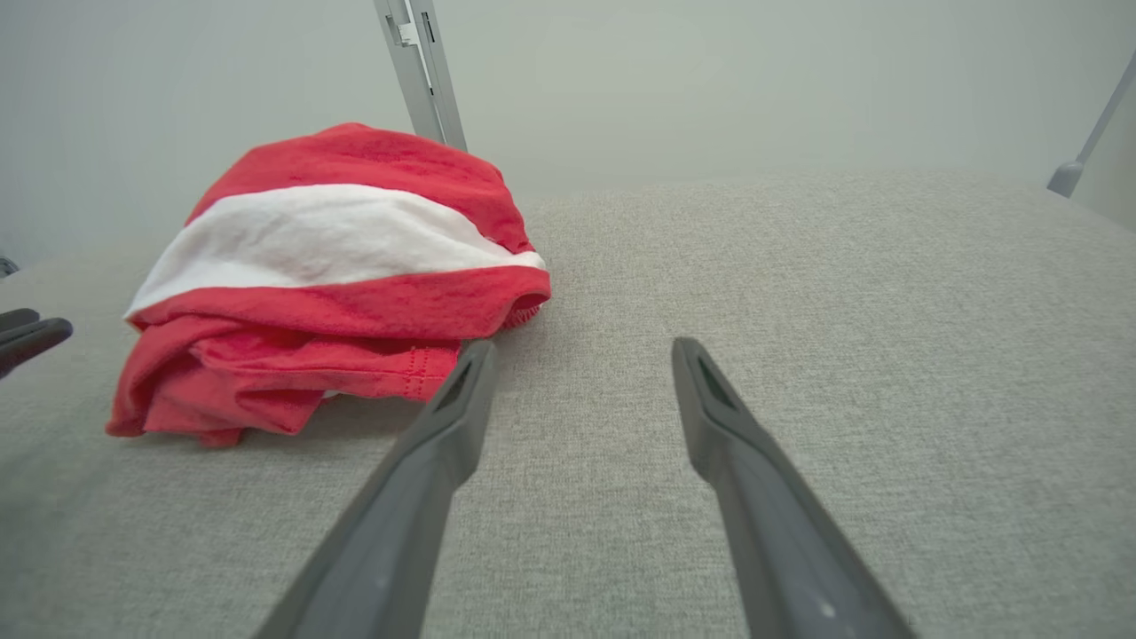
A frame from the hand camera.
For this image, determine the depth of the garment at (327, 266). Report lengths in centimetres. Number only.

16.4

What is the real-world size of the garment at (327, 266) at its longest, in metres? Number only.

0.178

